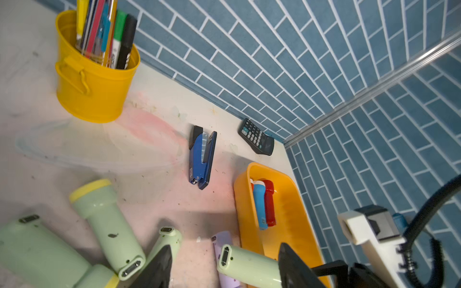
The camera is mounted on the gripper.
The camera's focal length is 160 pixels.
tool tip to the blue stapler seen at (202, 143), distance please
Answer in centimetres. Format: JSON
Answer:
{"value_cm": 30.5}
